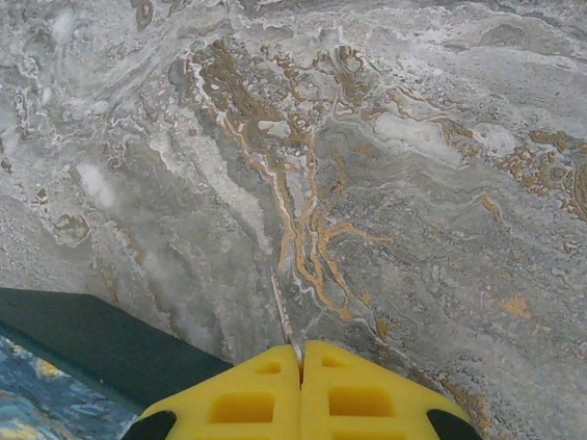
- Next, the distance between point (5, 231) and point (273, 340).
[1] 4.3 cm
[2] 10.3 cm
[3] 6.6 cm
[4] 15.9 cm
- [4]
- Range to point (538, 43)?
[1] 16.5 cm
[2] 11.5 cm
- [1]
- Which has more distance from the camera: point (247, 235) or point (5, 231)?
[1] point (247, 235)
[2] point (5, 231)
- [2]
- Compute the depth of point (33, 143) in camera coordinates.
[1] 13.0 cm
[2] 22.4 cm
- [2]
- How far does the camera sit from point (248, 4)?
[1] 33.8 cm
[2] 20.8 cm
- [2]
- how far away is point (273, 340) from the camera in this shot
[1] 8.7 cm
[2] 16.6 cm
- [2]
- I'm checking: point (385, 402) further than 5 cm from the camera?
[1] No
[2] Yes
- [2]
